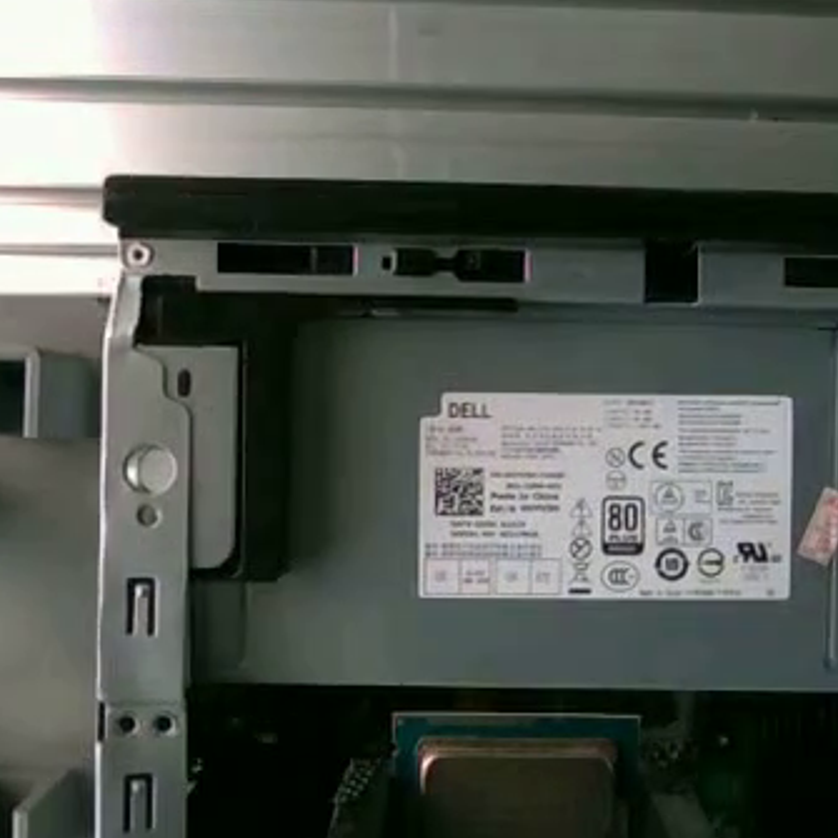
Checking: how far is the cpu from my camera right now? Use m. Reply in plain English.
Roughly 0.147 m from the viewpoint.
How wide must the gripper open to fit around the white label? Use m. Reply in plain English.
Best guess: 0.043 m.
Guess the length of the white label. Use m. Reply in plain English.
0.077 m.
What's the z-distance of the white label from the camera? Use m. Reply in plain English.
Roughly 0.206 m from the viewpoint.
